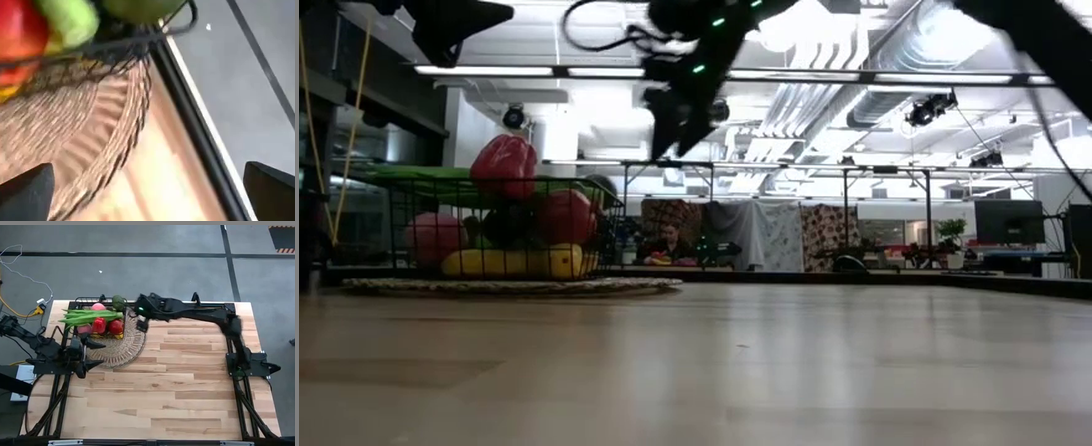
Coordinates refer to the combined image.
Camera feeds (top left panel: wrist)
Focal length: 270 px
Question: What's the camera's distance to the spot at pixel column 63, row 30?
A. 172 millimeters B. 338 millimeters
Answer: A

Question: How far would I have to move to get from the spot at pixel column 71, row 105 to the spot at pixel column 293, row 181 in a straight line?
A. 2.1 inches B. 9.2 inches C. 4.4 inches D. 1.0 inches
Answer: B

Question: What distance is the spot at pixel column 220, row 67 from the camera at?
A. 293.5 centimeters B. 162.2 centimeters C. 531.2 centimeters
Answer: B

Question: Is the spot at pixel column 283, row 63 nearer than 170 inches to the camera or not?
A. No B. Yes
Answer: B

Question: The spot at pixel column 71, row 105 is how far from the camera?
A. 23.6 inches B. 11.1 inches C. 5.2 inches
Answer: B

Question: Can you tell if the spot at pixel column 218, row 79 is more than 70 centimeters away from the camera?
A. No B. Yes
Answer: B

